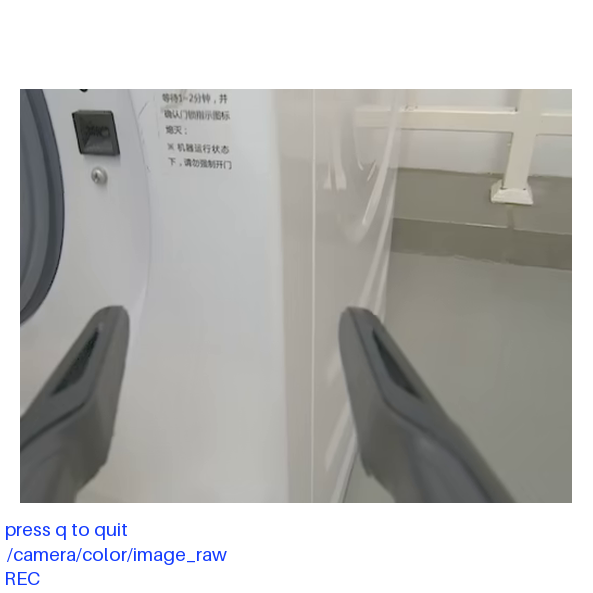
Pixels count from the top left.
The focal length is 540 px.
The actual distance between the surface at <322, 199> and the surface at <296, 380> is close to 9.3 centimeters.
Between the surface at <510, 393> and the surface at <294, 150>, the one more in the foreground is the surface at <294, 150>.
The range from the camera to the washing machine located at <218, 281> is 23.9 centimeters.
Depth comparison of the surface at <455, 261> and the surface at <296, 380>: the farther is the surface at <455, 261>.
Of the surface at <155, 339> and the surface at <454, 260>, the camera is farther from the surface at <454, 260>.
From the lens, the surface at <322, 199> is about 26.9 centimeters away.
